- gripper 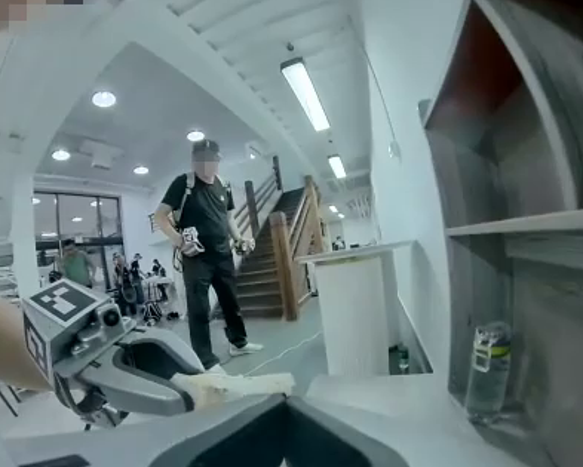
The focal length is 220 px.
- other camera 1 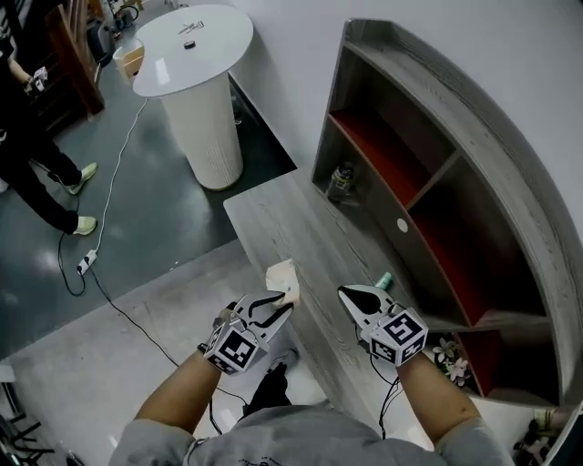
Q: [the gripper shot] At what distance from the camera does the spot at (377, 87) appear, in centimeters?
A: The distance between the lens and the spot at (377, 87) is 145.3 cm.
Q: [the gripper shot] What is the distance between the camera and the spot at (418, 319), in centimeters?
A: Along the camera's viewing axis, the spot at (418, 319) is 132.7 cm out.
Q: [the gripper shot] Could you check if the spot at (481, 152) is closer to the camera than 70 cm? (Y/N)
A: Y
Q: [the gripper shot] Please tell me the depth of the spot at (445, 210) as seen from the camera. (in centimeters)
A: The camera sees the spot at (445, 210) at a depth of 37.1 cm.
